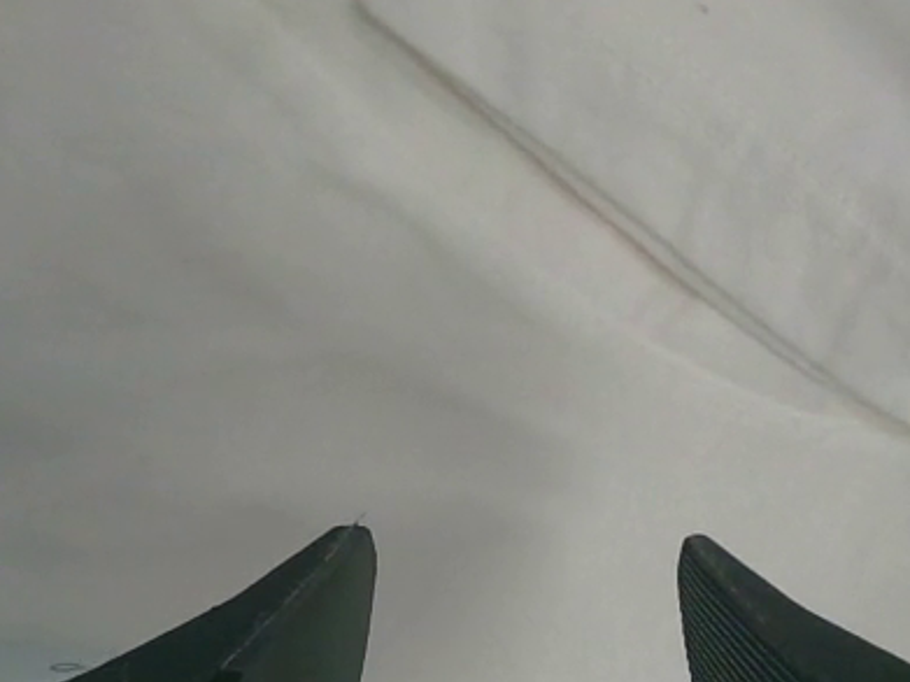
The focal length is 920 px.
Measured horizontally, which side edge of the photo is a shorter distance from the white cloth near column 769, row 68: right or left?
right
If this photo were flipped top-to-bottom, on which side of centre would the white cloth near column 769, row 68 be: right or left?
right
